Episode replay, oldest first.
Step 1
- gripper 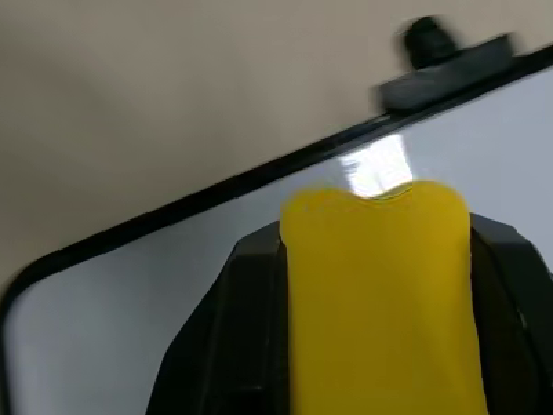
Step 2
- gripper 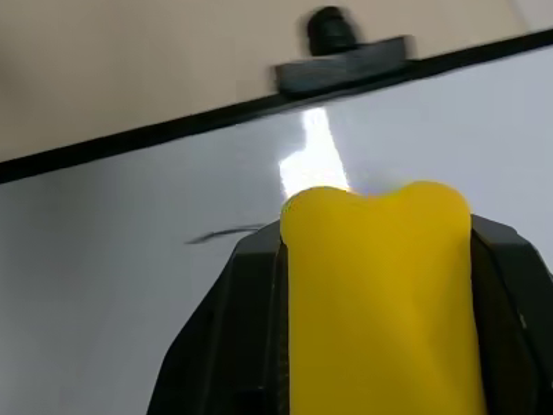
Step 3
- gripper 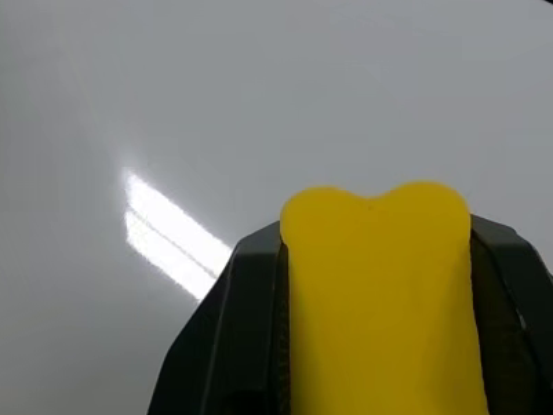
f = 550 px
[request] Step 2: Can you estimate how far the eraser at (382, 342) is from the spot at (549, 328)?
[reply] 0.022 m
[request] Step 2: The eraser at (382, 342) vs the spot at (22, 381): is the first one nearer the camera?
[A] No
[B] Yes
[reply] B
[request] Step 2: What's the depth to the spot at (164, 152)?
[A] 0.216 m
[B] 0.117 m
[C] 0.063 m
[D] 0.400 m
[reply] B
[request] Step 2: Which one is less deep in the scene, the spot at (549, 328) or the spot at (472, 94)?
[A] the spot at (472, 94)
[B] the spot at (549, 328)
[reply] B
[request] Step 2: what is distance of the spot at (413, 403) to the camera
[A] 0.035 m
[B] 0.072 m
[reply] B
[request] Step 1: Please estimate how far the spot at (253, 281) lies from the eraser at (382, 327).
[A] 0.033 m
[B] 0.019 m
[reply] B
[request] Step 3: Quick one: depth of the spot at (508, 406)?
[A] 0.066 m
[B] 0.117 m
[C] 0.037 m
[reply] A
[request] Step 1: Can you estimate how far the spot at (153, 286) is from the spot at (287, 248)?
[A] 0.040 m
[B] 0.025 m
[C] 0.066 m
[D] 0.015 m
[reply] A
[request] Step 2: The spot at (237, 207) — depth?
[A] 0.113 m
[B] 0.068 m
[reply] A
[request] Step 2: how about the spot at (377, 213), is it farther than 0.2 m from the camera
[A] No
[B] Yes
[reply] A
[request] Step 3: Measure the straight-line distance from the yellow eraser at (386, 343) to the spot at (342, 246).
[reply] 0.016 m
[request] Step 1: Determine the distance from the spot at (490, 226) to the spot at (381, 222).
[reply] 0.019 m
